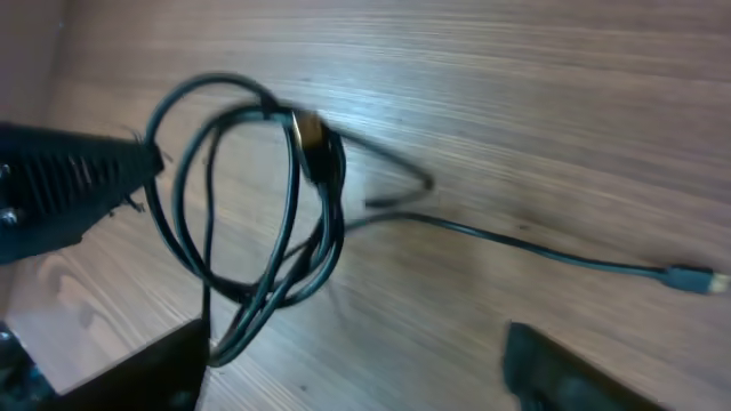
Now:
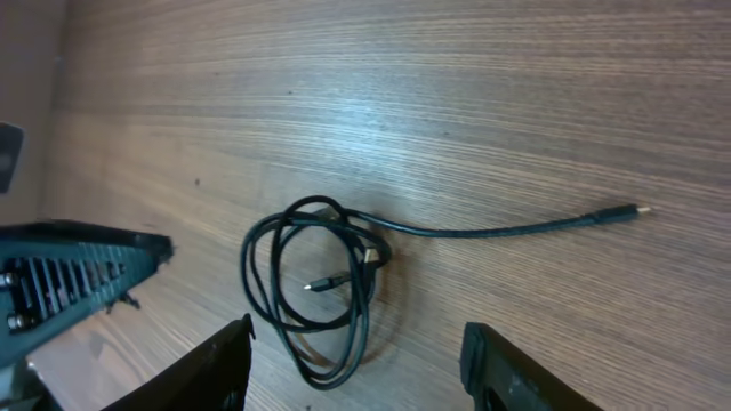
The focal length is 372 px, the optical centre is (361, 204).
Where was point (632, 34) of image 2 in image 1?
[649, 51]
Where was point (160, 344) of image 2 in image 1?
[155, 319]
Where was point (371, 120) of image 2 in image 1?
[389, 113]
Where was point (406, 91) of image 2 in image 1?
[424, 88]
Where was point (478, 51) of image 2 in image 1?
[499, 55]
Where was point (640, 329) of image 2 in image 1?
[633, 329]
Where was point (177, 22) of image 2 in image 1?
out of view
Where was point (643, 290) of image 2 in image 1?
[639, 293]
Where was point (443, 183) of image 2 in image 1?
[455, 179]
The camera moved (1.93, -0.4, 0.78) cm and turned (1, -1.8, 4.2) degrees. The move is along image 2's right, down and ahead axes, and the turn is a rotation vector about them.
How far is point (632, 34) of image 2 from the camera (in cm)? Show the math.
Match in image 1: (649, 51)
Lens distortion: small
With the camera's turn undone = (649, 51) rotated by (-1, 1.8, -4.2) degrees = (654, 33)
Shift in x = 654 − 632 = 22 px
Pixels from centre = 654 − 361 = 293 px
Depth = (focal length × move right − pixels from centre × move ahead) ÷ shift = (372 × 1.93 − 293 × 0.78) ÷ 22 = (717.96 − 228.54) ÷ 22 = 489.42 ÷ 22 = 22.2 cm
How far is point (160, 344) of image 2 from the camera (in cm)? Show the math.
Match in image 1: (155, 319)
Lens distortion: small
With the camera's turn undone = (155, 319) rotated by (-1, 1.8, -4.2) degrees = (178, 338)
Shift in x = 178 − 160 = 18 px
Pixels from centre = 178 − 361 = -183 px
Depth = (focal length × move right − pixels from centre × move ahead) ÷ shift = (372 × 1.93 − (-183) × 0.78) ÷ 18 = (717.96 − (-142.74)) ÷ 18 = 860.7 ÷ 18 = 47.8 cm
